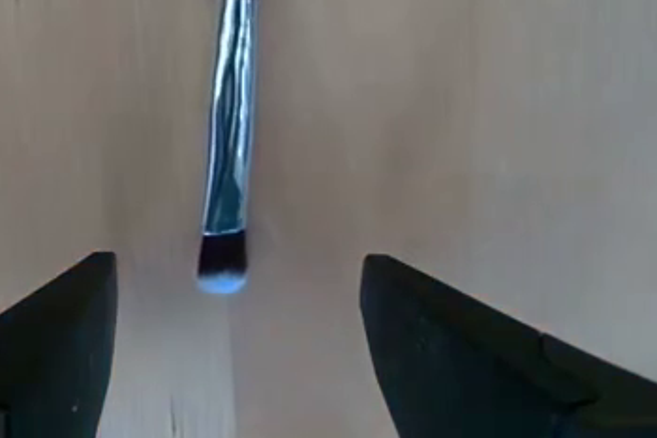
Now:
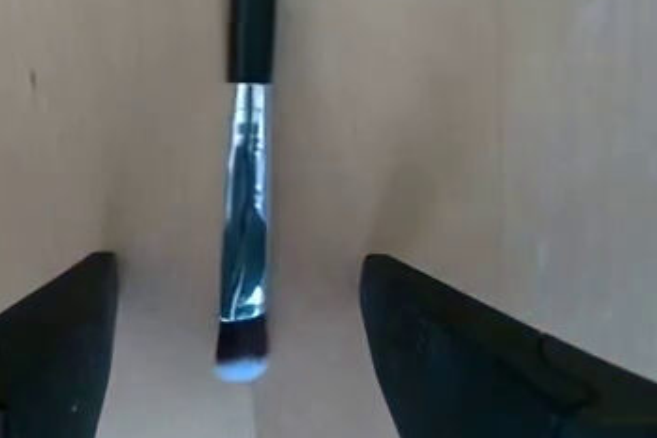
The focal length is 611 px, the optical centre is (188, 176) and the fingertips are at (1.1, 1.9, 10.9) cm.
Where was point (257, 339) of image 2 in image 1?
[237, 254]
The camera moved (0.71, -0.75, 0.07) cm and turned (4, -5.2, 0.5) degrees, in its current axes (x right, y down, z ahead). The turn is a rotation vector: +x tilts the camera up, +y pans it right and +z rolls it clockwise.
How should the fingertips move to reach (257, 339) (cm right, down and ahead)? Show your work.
Match in image 1: (237, 254)
Lens distortion: small
With the camera's turn undone = (237, 254) rotated by (-4, 5.2, -0.5) degrees = (295, 298)
Disparity in y = 298 − 339 = -41 px
Pixels from centre = 298 − 176 = 122 px
Depth = (focal length × move down − pixels from centre × move ahead) ÷ disparity = (611 × (-0.75) − 122 × 0.07) ÷ (-41) = (-458.25 − 8.54) ÷ (-41) = -466.79 ÷ (-41) = 11.4 cm
Right of the camera = (x − centre x) × depth ÷ focal length = (257 − 188) × 11.4 ÷ 611 = 1.3 cm
Down from the camera = (y − centre y) × depth ÷ focal length = (339 − 176) × 11.4 ÷ 611 = 3.0 cm
From the fingertips = (right, down, depth) − fingertips = (1.3, 3.0, 11.4) − (1.1, 1.9, 10.9) = (0.2, 1.1, 0.5) cm
Is that point where the fingertips would close? maybe
